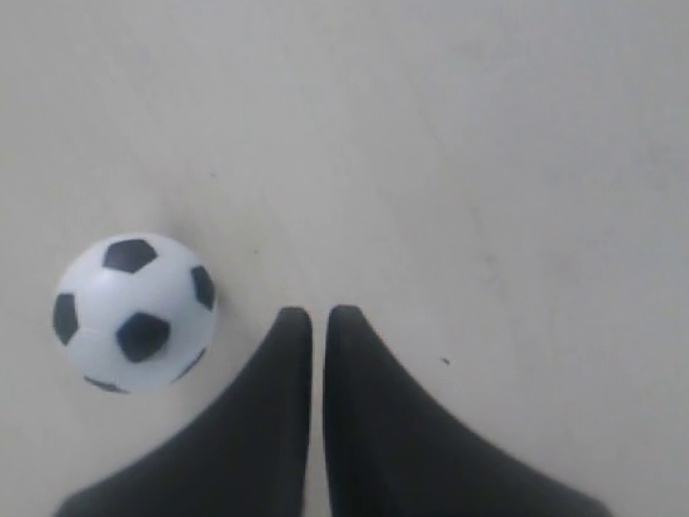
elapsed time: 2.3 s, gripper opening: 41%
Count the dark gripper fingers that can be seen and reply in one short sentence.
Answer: There are two dark gripper fingers in view.
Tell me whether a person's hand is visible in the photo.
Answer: No, there's no hand in view.
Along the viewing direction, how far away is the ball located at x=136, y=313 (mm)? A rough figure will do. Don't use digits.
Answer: one hundred nineteen millimetres
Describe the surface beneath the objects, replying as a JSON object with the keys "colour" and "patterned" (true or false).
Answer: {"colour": "light grey", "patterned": false}
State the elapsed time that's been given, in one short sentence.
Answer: The elapsed time is 2.3 s.
